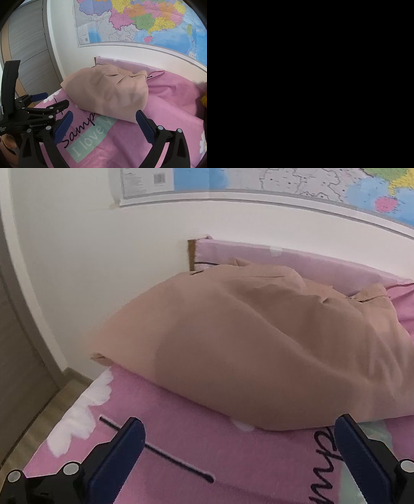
closer one (the pink flower-printed bedsheet at (250,492), the spot at (169,239)) = pink flower-printed bedsheet at (250,492)
the spot at (208,223) or the spot at (70,440) in front = spot at (70,440)
nearer of the spot at (84,399) and the spot at (382,386) = spot at (382,386)
spatial distance the spot at (169,239) to the pink flower-printed bedsheet at (250,492) (centimetres) = 41.2
the spot at (233,182) distance from viewpoint (centimetres) = 29.8
